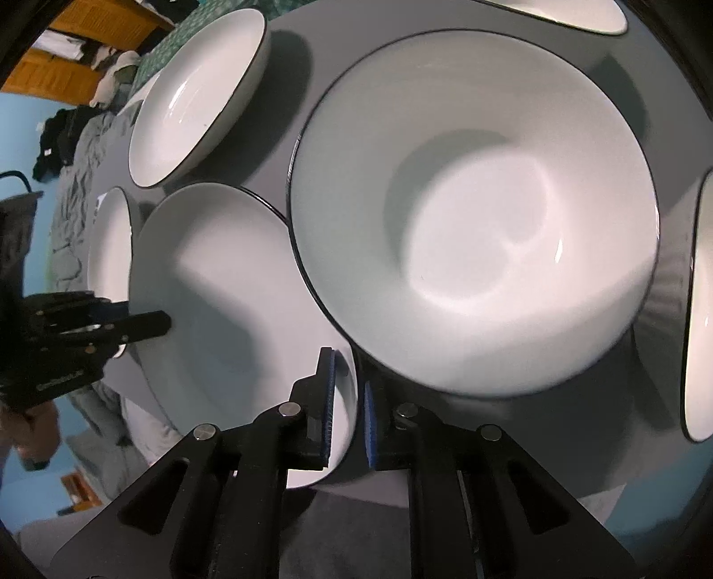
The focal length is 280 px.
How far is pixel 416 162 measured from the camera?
10.3cm

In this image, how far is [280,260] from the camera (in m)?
0.135

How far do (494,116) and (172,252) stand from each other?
19.8 centimetres

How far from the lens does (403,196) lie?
0.107 m

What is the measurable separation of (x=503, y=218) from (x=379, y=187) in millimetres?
51

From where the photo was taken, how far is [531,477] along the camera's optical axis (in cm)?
4.4

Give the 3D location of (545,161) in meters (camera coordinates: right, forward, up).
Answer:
(0.083, 0.085, 0.053)

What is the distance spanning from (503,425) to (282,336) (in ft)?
0.384

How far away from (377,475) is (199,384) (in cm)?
13.3

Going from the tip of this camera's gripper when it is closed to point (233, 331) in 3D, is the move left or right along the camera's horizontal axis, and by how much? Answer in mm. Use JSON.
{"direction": "left", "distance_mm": 69}

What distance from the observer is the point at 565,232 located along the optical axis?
0.084 meters

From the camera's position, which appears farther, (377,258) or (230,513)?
(377,258)

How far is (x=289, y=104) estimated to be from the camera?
0.131 m

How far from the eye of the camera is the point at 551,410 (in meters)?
0.086

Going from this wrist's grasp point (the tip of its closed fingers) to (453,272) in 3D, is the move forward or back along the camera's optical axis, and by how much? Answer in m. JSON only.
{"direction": "back", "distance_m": 0.027}

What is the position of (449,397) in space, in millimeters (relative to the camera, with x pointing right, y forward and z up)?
(44, 105, -47)

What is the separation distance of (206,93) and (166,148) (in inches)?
2.21

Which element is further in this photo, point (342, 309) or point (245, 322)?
point (245, 322)

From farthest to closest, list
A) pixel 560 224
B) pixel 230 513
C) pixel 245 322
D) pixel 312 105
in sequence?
pixel 245 322 → pixel 312 105 → pixel 560 224 → pixel 230 513

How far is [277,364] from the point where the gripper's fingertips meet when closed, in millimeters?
42

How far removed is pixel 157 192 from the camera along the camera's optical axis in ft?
0.608

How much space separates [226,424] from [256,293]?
3.74 inches

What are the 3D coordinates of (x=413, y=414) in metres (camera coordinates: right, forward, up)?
(0.020, 0.074, -0.037)

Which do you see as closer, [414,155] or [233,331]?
[414,155]

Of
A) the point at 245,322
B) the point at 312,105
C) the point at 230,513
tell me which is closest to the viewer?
the point at 230,513

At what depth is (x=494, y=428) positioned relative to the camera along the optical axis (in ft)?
0.211

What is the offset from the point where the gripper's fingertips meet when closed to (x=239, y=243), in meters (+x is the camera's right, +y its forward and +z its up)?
(-0.059, 0.014, 0.061)
